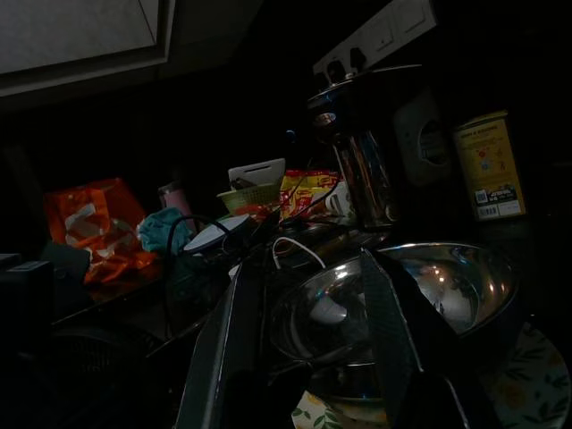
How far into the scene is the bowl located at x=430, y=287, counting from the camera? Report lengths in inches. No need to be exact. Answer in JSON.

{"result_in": 11}

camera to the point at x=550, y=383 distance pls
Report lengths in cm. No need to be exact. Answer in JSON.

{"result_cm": 21}

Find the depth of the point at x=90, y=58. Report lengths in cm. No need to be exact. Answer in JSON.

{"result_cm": 102}

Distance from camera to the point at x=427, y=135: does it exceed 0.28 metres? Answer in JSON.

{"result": true}

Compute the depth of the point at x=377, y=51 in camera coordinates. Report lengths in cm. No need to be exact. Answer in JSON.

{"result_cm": 72}

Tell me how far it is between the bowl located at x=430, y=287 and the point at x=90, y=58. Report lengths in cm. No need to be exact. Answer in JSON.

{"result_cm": 111}

